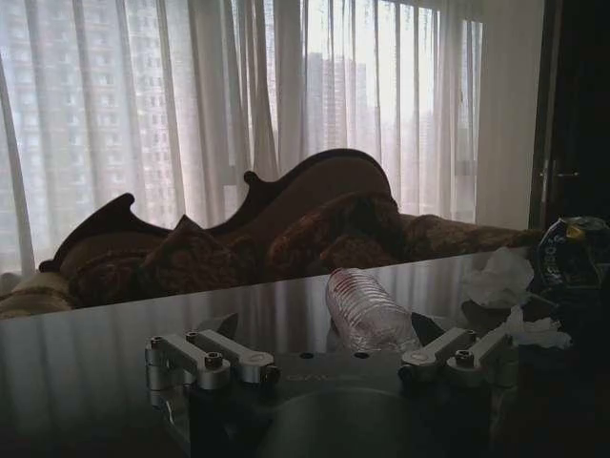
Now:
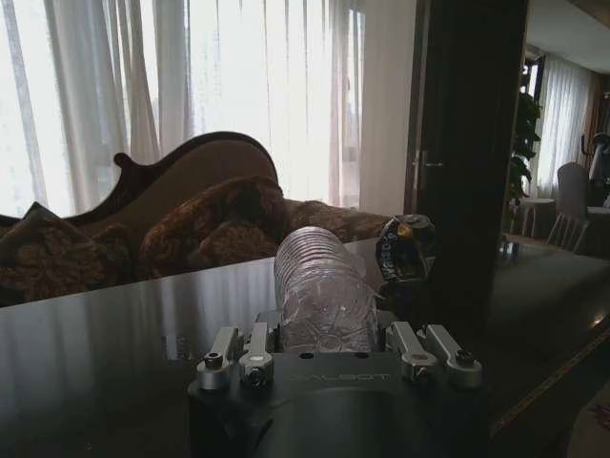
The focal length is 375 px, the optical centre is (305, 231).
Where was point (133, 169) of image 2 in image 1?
[260, 185]
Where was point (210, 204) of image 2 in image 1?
[328, 218]
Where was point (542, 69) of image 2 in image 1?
out of view
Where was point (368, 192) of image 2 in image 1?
[485, 206]
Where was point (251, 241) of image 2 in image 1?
[368, 254]
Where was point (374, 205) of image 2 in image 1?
[492, 220]
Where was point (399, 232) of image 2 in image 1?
[569, 234]
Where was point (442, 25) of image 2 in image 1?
[578, 21]
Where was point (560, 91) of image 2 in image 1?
out of view
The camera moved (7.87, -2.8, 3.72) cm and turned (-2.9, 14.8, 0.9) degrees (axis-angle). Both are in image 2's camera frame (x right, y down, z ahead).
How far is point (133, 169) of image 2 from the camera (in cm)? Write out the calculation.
Match in image 1: (260, 185)
Lens distortion: small
Without the rotation = (260, 185) rotated by (2.9, -14.8, -0.9) degrees = (154, 163)
Disparity in x = 154 - 133 = 21 px
Pixels from centre = 154 - 305 = -151 px
Depth = (focal length * move right - pixels from centre * move ahead) / disparity = (375 * 7.87 - (-151) * 3.72) / 21 = (2951.25 - (-561.72)) / 21 = 3512.97 / 21 = 167.3 cm
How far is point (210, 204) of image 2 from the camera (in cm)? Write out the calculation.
Match in image 1: (328, 218)
Lens distortion: small
Without the rotation = (328, 218) rotated by (2.9, -14.8, -0.9) degrees = (230, 199)
Disparity in x = 230 - 210 = 20 px
Pixels from centre = 230 - 305 = -75 px
Depth = (focal length * move right - pixels from centre * move ahead) / disparity = (375 * 7.87 - (-75) * 3.72) / 20 = (2951.25 - (-279)) / 20 = 3230.25 / 20 = 161.5 cm
